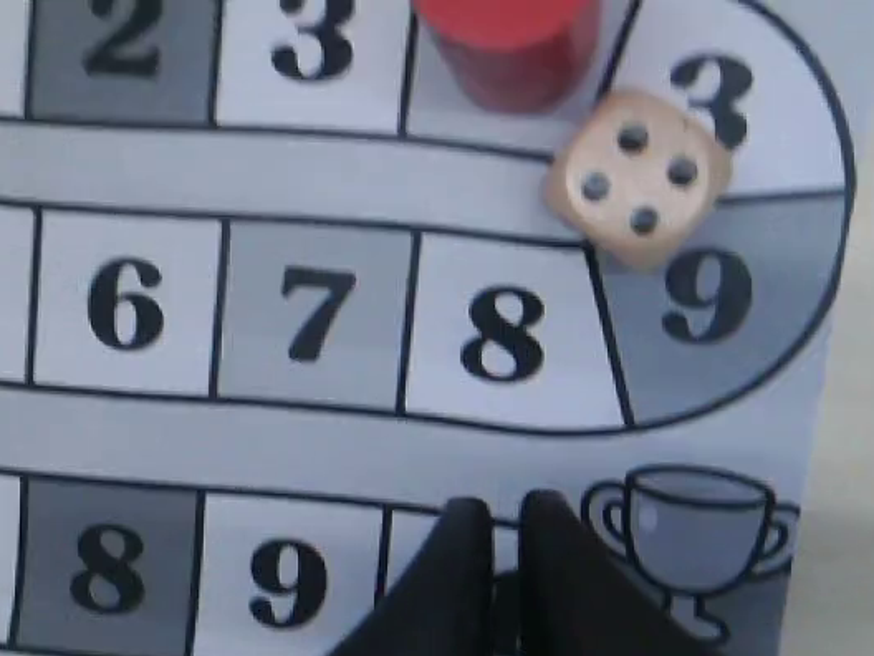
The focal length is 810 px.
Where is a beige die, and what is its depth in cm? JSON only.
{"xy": [644, 173], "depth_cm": 15.3}
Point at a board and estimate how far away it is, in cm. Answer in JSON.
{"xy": [272, 307], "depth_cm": 19.5}
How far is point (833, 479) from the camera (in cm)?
18.4
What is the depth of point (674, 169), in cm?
15.5
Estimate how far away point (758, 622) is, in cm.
19.0
